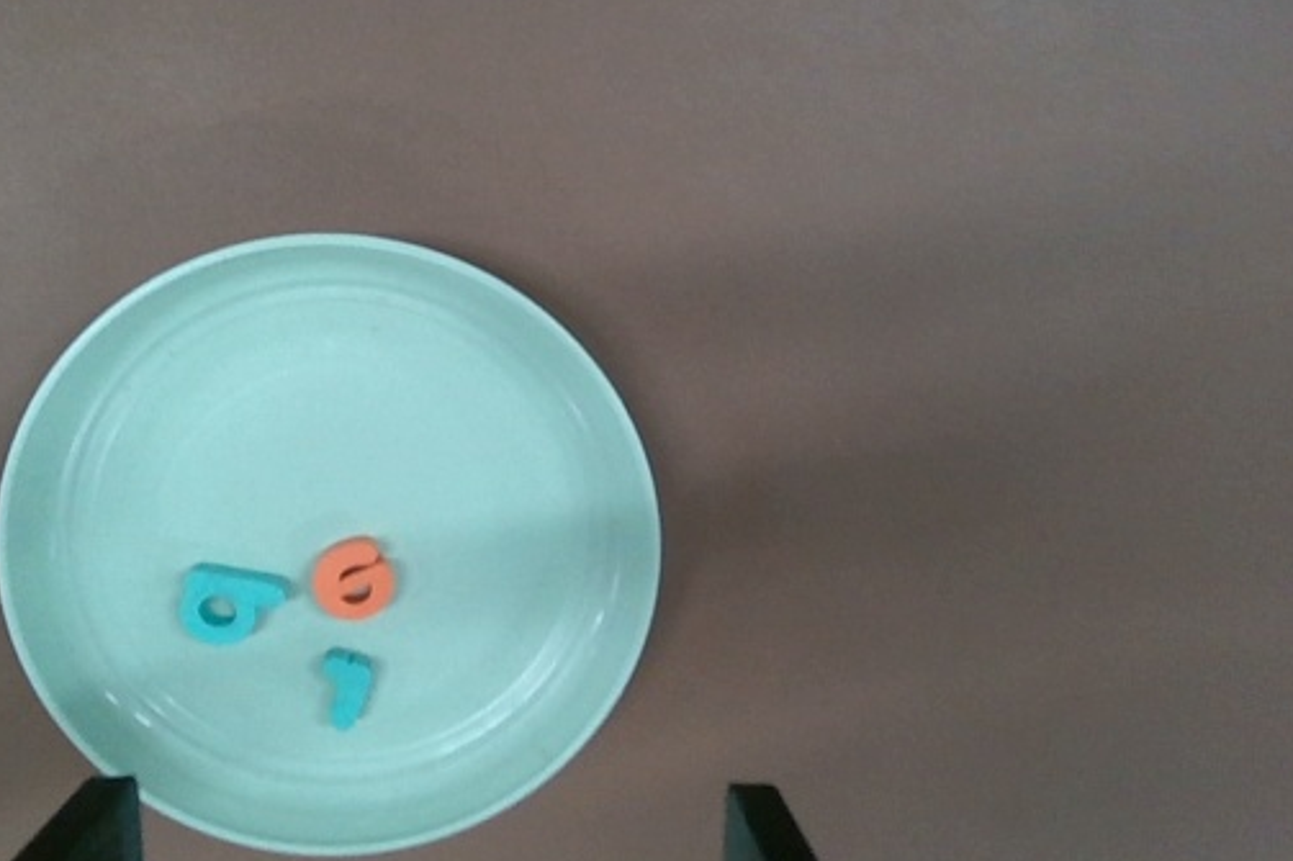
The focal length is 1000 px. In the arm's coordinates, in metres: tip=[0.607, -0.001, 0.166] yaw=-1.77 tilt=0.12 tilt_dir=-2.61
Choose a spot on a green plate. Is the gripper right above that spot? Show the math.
Green plate: at (451, 337)
Spot straight below the gripper: (429, 526)
Error right in the image ≈ 0.008 m
Error up in the image ≈ 0.061 m
Image right, in the arm's axes = (cos(yaw), sin(yaw)) = (cos(-1.77), sin(-1.77)) = (-0.198, -0.980)
Image up, in the arm's axes = (-sin(yaw), cos(yaw)) = (0.980, -0.198)
Move = error right × image right + error up × image up = 0.008 × (-0.198, -0.980) + 0.061 × (0.980, -0.198) = (0.058, -0.020) m
Goal = tip + move = (0.607, -0.001) + (0.058, -0.020) = (0.665, -0.021) m
Distance to move = √(0.058² + (-0.020)²) = 0.061 m
Lined up (within 0.02 m)? 0.061 ≥ 0.02, so no
